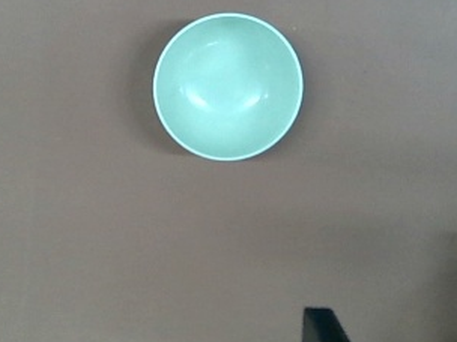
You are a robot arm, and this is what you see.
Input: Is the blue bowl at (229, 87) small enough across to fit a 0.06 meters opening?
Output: no
